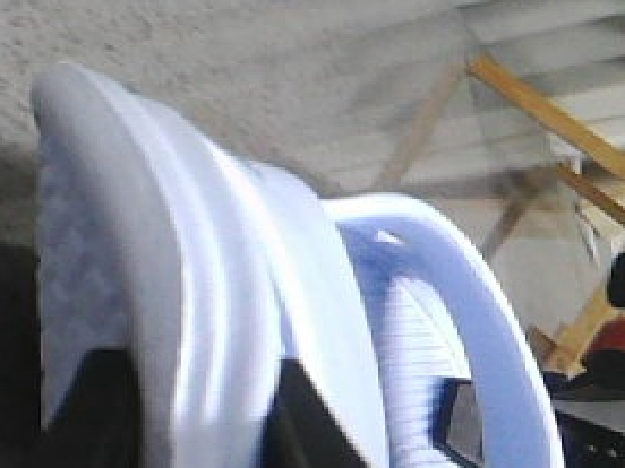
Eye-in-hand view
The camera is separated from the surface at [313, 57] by 0.555 metres.
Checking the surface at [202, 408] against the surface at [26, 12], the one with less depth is the surface at [202, 408].
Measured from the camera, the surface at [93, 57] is 0.334 metres away.
